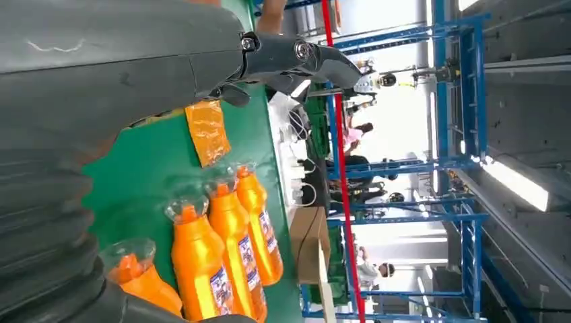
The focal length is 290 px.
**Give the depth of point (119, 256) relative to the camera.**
292 millimetres

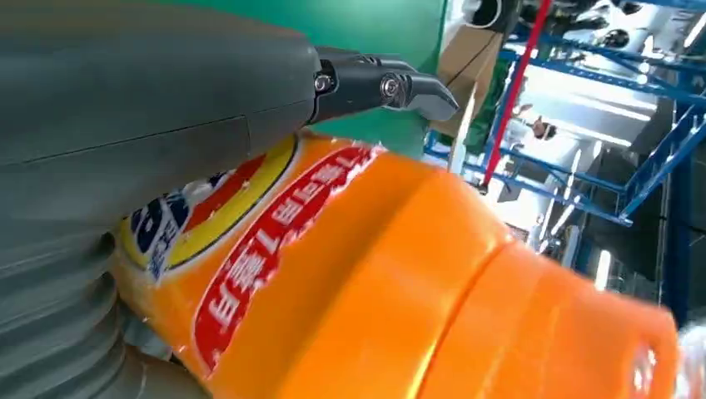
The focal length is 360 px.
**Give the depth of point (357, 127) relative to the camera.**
599 millimetres

